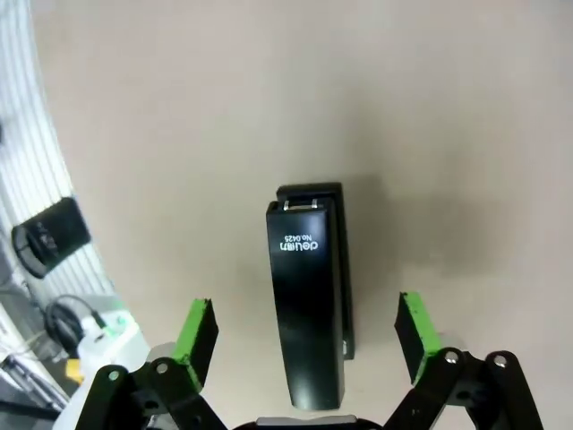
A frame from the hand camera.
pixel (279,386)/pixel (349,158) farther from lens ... pixel (279,386)
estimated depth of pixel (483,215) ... 14.4 cm
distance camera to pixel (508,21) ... 10.3 cm
